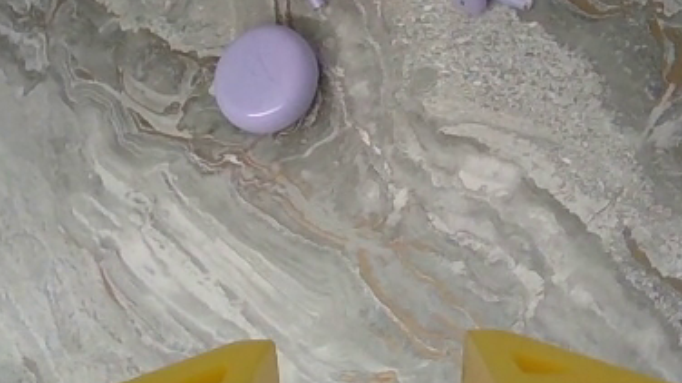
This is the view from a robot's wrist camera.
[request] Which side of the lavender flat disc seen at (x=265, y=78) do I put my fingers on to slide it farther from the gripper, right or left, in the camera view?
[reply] right
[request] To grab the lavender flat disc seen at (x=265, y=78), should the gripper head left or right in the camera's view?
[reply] left
